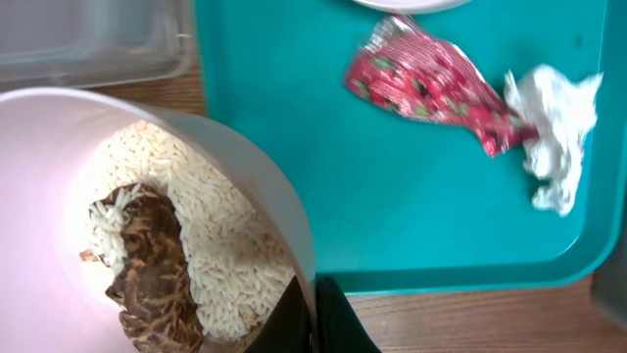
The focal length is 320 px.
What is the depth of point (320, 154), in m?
0.25
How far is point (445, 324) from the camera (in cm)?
28.3
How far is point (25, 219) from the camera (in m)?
0.11
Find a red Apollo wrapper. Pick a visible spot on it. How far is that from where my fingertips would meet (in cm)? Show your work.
Where the fingertips would meet: at (311, 290), depth ≈ 9.5 cm
Red Apollo wrapper: at (414, 75), depth ≈ 21.0 cm
Ahead = object depth − fingertip depth = 21.0 − 9.5 = 11.5 cm
Right of the fingertips ≈ 6.7 cm
Down from the fingertips ≈ -10.2 cm
Distance = √(ahead² + right² + down²) = √(11.5² + 6.7² + (-10.2)²) = 16.8 cm
